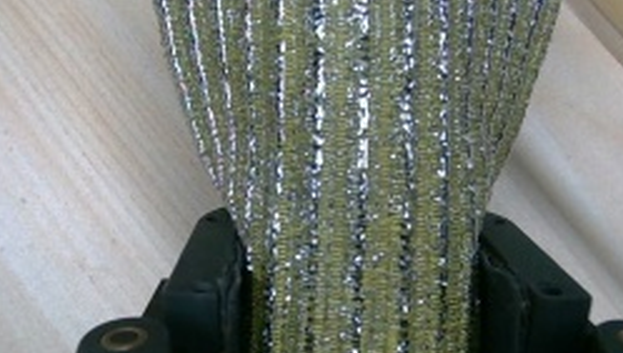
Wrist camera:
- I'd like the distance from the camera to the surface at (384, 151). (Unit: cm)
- I'd estimate 7.4 cm.
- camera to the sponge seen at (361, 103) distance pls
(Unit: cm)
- 7.3 cm from the camera.
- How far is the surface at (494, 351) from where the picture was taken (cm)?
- Roughly 7.6 cm from the viewpoint.
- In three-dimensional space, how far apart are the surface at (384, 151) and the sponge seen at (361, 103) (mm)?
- ~7 mm
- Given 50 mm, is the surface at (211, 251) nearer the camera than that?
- no
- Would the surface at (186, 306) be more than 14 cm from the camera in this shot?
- no
